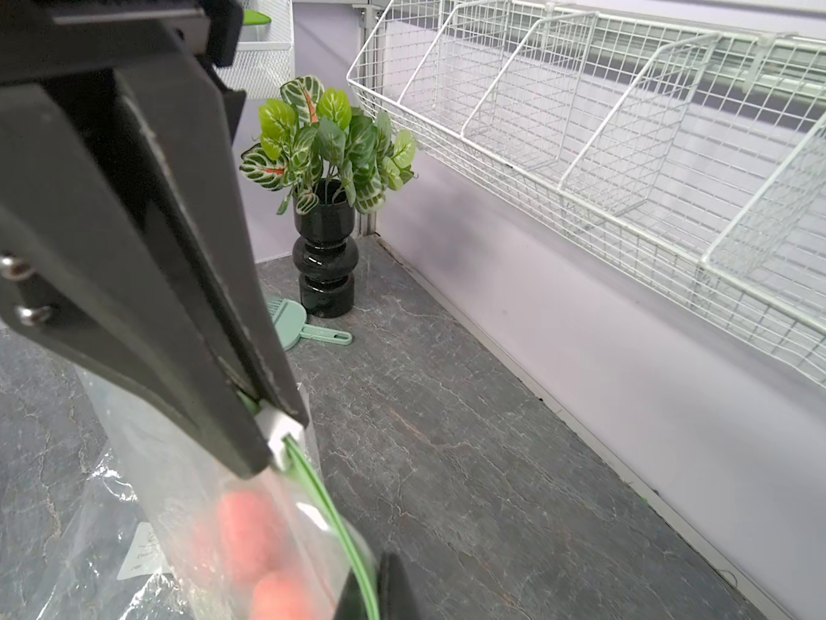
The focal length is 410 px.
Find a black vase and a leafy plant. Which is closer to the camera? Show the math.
Black vase: at (327, 257), depth ≈ 60.0 cm
Leafy plant: at (334, 143), depth ≈ 47.2 cm
Comparison: 47.2 < 60.0
Closer to the camera: leafy plant
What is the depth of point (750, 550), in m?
0.405
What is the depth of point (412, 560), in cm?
40.7
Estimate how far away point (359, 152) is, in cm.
48.1
